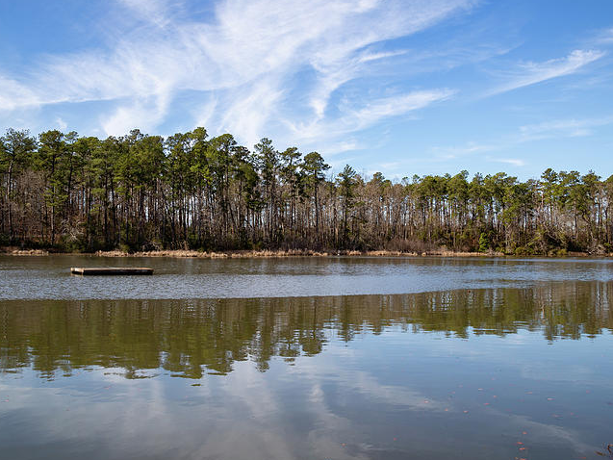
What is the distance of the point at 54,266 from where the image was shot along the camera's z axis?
41.6 meters

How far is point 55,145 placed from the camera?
6807 cm

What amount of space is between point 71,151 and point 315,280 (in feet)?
166

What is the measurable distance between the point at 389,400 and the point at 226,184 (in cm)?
7160

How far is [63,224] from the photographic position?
223 feet

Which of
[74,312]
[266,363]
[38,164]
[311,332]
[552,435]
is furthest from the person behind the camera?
[38,164]

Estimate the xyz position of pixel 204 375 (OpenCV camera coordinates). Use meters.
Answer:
(-1.88, 2.68, 9.56)

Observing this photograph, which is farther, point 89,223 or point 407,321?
point 89,223

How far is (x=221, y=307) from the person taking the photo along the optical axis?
1912 cm

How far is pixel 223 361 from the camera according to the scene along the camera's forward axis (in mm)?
10741

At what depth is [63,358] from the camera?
10.8m

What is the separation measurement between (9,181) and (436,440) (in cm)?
7557

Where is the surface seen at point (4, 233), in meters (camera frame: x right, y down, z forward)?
(-40.09, 0.45, 68.03)

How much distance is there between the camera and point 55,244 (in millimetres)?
66097

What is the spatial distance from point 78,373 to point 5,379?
1.20 meters

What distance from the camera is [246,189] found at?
78.7 metres

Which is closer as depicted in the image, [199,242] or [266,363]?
[266,363]

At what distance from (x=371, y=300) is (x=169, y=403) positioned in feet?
50.6

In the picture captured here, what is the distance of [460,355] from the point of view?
11.7 meters

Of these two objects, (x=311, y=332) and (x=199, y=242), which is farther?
(x=199, y=242)

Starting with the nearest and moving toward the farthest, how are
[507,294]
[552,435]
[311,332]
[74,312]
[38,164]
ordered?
[552,435]
[311,332]
[74,312]
[507,294]
[38,164]

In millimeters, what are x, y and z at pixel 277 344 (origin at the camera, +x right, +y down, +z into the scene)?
(-708, 2770, 12647)

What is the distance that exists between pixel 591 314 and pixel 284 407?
50.0 ft
